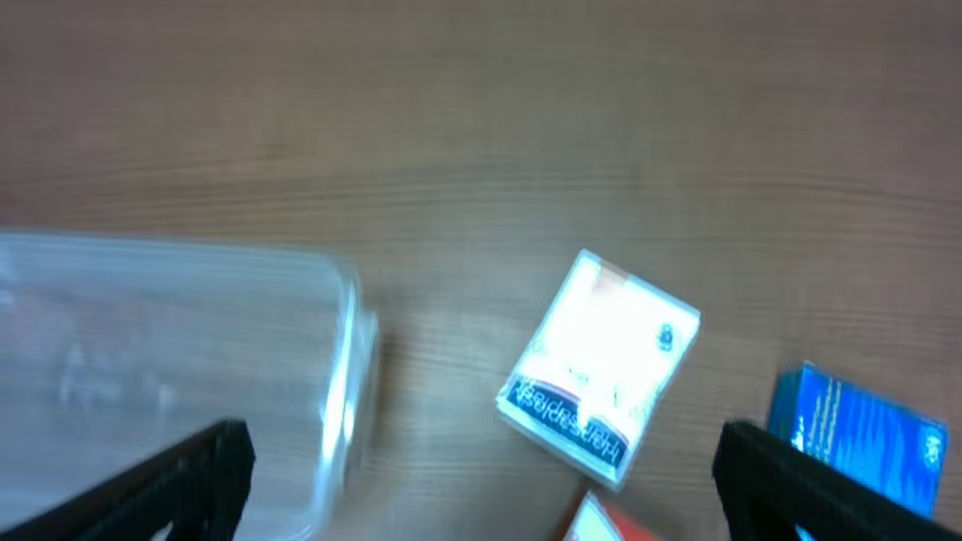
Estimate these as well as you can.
find the forward offset of the blue box at [857, 442] from the fingertips along the tool axis -> ~0.136 m
State the lateral offset of the blue box at [857, 442] with respect to the gripper tips. -> right by 0.214 m
How far is the white box at [602, 368] laterally from where the fingertips are? -> right by 0.071 m
Report the depth value at the white box at [602, 368]. -> ~0.281 m
